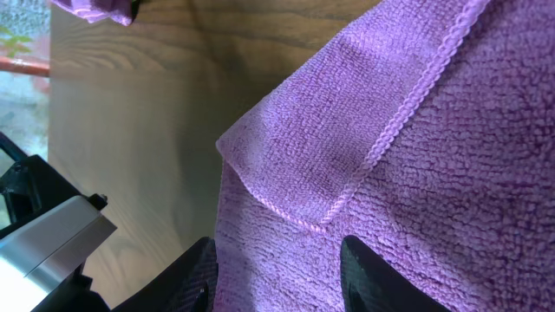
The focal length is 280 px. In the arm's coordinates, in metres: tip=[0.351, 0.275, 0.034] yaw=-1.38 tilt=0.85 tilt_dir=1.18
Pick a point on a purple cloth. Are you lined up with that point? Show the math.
Purple cloth: pixel (444, 200)
Where the gripper would land if lowered vertically: (342, 232)
Offset right in the image ≈ 0.040 m
Offset up in the image ≈ 0.019 m
Image right, in the arm's axes = (cos(yaw), sin(yaw)) = (cos(-1.38), sin(-1.38)) = (0.190, -0.982)
Image up, in the arm's axes = (-sin(yaw), cos(yaw)) = (0.982, 0.190)
Move = offset right × image right + offset up × image up = 0.040 × (0.190, -0.982) + 0.019 × (0.982, 0.190) = (0.026, -0.036) m
Goal = tip + move = (0.351, 0.275) + (0.026, -0.036) = (0.377, 0.239) m
Distance to move = √(0.026² + (-0.036)²) = 0.044 m
Lined up (within 0.02 m)? 0.044 ≥ 0.02, so no
